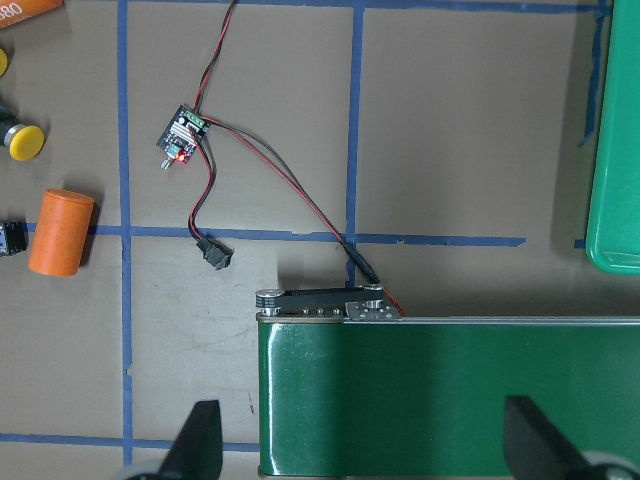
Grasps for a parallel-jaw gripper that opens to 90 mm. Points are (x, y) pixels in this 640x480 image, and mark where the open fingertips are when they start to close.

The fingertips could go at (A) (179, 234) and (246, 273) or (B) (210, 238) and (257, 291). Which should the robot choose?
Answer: A

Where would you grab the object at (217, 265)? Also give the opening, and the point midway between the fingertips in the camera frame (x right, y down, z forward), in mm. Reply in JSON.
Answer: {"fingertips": [[202, 267], [225, 237]], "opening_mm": 41, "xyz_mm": [-115, 11, 493]}

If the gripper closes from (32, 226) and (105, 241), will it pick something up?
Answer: Yes

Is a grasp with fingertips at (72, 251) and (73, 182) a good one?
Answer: No

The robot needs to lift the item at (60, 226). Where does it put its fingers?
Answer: [[34, 206], [103, 254]]

